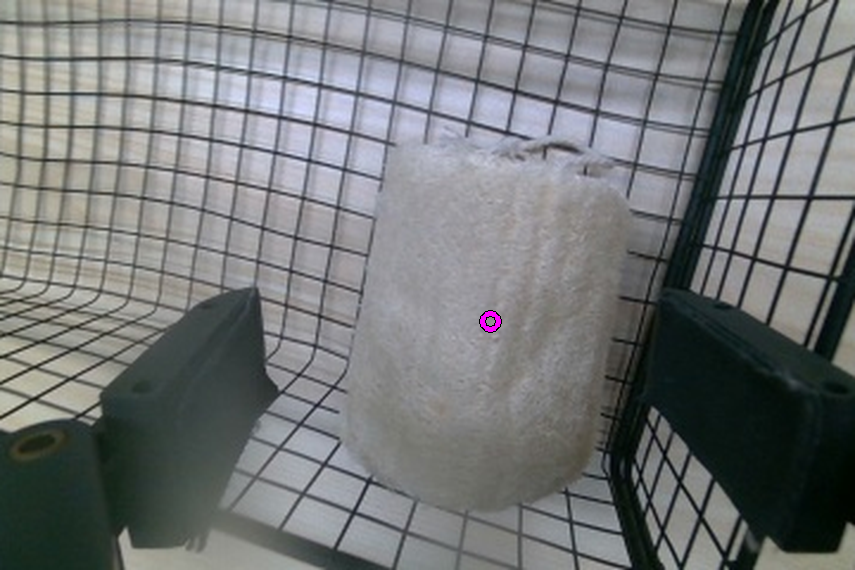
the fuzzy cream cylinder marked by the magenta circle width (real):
0.057 m.
